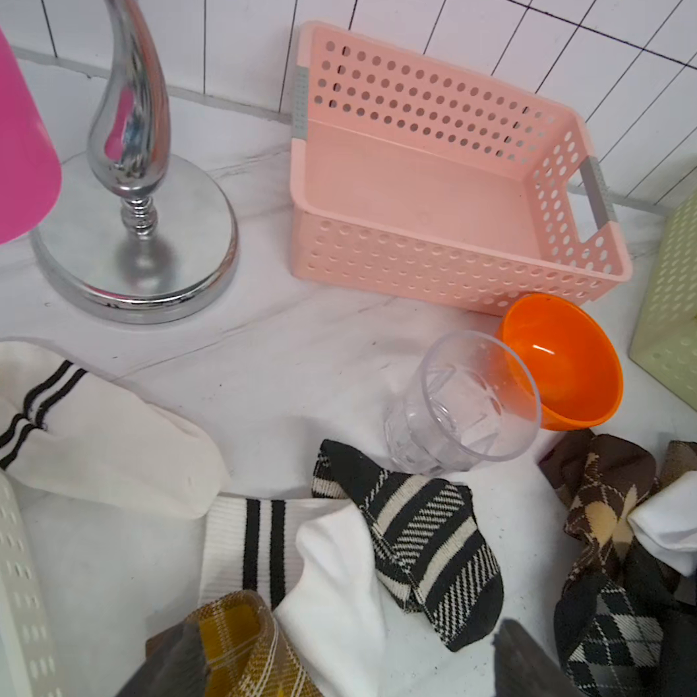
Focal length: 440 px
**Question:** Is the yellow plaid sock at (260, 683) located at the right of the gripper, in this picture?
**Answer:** no

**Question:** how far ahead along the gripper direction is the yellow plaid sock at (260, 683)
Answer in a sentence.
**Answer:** Looking down the gripper's axis, the fingertips are behind the yellow plaid sock at (260, 683) by 6 centimetres.

